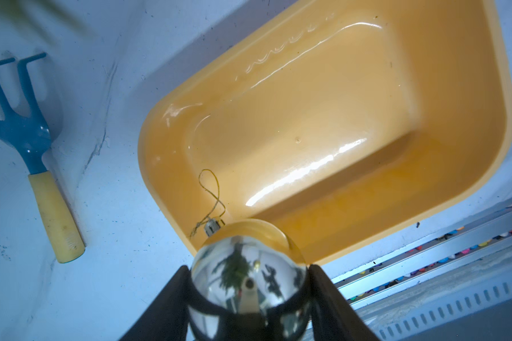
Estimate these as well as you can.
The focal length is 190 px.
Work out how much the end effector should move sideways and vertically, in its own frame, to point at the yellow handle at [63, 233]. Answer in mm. left: 213 and down: 71
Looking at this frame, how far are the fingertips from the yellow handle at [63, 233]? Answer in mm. 245
